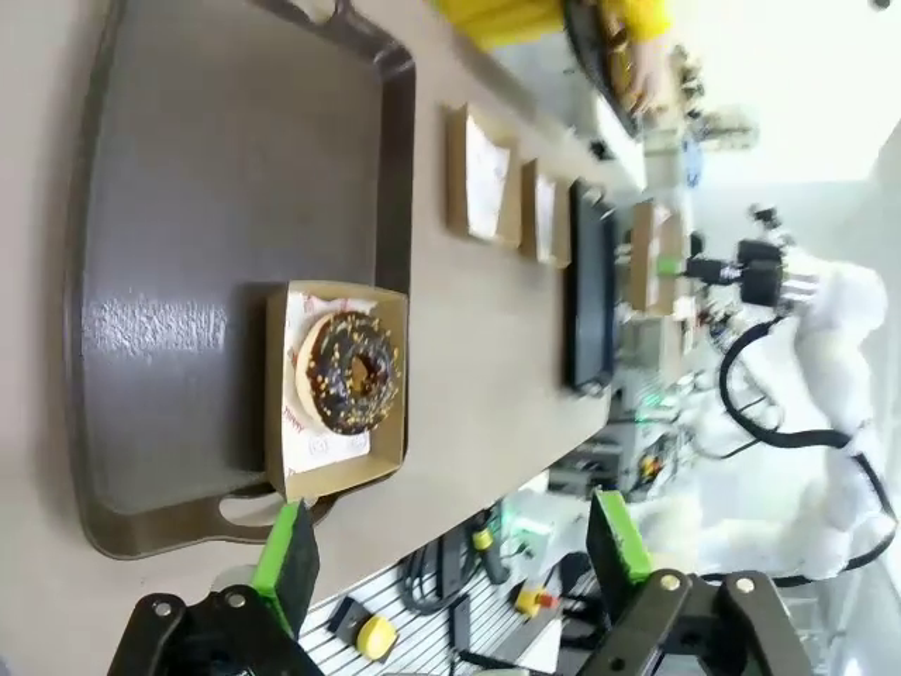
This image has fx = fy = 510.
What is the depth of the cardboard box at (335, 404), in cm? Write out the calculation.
Physical span ~ 15.2 cm
Edge pixels: (334, 492), (337, 283)
Span in the image = sqrt((337 - 334)**2 + (492 - 283)**2) = 209 px
Distance = focal length * physical span / span in the image = 510 * 15.2 / 209 = 37.1 cm
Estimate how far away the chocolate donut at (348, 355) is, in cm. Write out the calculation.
Physical span ~ 8.9 cm
Edge pixels: (347, 311), (347, 434)
Span in the image = 434 - 311 = 123 px
Distance = focal length * physical span / span in the image = 510 * 8.9 / 123 = 36.9 cm
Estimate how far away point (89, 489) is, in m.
0.226
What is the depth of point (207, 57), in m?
0.276
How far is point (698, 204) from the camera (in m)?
4.027
